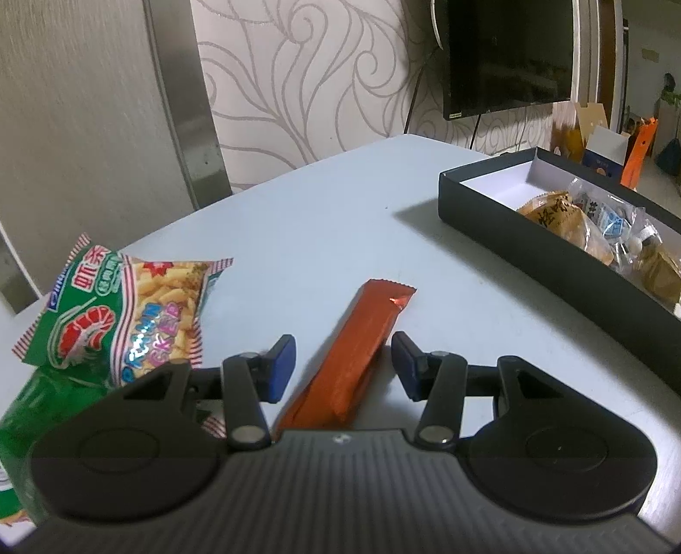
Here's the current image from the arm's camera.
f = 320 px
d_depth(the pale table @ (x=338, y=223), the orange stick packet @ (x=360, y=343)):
0.114 m.
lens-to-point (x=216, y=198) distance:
0.391 m.
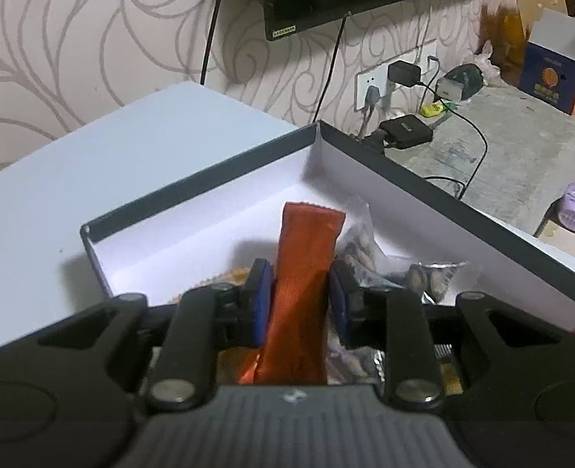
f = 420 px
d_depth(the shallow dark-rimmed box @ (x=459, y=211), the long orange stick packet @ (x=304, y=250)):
0.072 m.
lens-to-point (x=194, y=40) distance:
0.515 m.
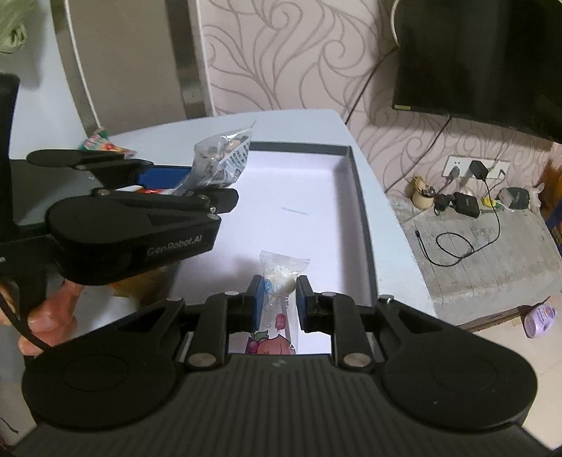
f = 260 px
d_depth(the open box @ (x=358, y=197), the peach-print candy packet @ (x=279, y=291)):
0.153 m.
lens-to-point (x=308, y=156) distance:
0.356 m.
